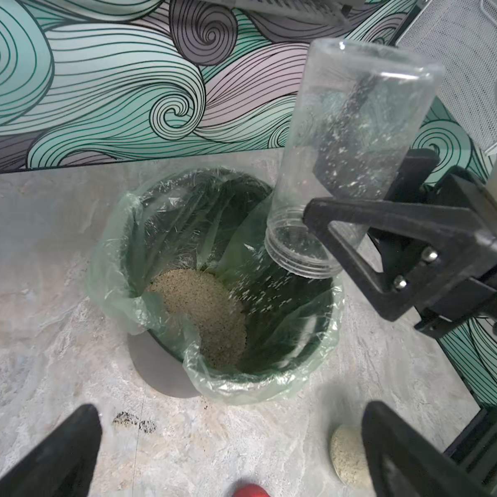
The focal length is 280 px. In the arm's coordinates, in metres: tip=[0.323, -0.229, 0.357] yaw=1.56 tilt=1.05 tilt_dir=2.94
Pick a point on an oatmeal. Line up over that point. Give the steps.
Oatmeal: at (204, 314)
Going straight down, the gripper lands at: (149, 429)
Gap right in the image: about 0.055 m
Gap up in the image: about 0.140 m
Image right, in the arm's axes = (cos(yaw), sin(yaw)) = (cos(1.56), sin(1.56)) = (0.011, 1.000)
Image up, in the arm's axes = (-sin(yaw), cos(yaw)) = (-1.000, 0.011)
Move = gap right * image right + gap up * image up = 0.055 * (0.011, 1.000) + 0.140 * (-1.000, 0.011) = (-0.139, 0.057) m
Goal = tip + move = (0.323, -0.229) + (-0.139, 0.057) = (0.184, -0.172) m
Length of the move = sqrt((-0.139)^2 + 0.057^2) = 0.150 m
Lined up before the move (within 0.02 m)? 0.150 >= 0.02, so no
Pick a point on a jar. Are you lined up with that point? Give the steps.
Jar: at (354, 116)
Going straight down, the gripper lands at: (149, 429)
Gap right in the image: about 0.049 m
Gap up in the image: about 0.115 m
Image right, in the arm's axes = (cos(yaw), sin(yaw)) = (cos(1.56), sin(1.56)) = (0.011, 1.000)
Image up, in the arm's axes = (-sin(yaw), cos(yaw)) = (-1.000, 0.011)
Move = gap right * image right + gap up * image up = 0.049 * (0.011, 1.000) + 0.115 * (-1.000, 0.011) = (-0.114, 0.050) m
Goal = tip + move = (0.323, -0.229) + (-0.114, 0.050) = (0.209, -0.179) m
Length of the move = sqrt((-0.114)^2 + 0.050^2) = 0.124 m
Lined up (within 0.02 m)? 0.124 >= 0.02, so no
